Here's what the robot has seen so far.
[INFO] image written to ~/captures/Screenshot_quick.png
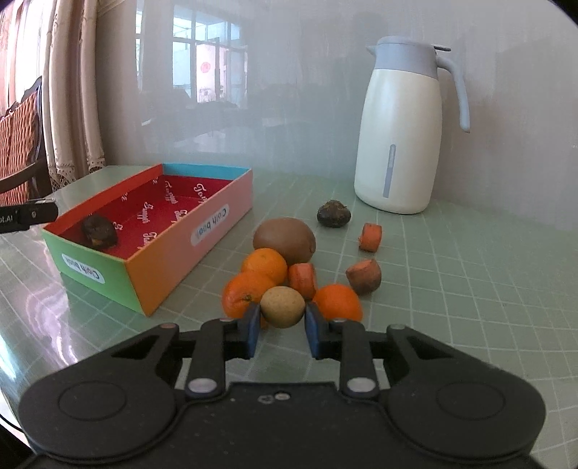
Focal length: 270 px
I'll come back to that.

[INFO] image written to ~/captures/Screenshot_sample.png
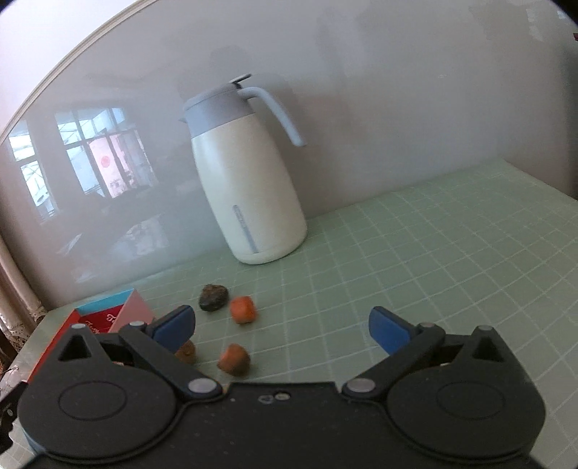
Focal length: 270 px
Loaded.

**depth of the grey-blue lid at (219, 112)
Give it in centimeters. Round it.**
Around 32 cm.

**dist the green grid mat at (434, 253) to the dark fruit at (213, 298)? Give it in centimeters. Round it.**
Close to 28 cm.

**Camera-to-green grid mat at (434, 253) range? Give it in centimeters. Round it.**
That's 29 cm.

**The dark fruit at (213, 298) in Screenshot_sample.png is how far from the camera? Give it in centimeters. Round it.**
About 34 cm from the camera.

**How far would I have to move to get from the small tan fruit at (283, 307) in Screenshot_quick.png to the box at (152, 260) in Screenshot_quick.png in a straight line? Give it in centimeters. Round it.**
It's about 13 cm.

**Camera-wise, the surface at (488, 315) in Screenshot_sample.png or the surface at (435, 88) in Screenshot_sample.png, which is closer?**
Pretty sure it's the surface at (488, 315) in Screenshot_sample.png.

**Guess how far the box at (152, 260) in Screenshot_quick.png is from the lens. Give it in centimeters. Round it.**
About 20 cm from the camera.

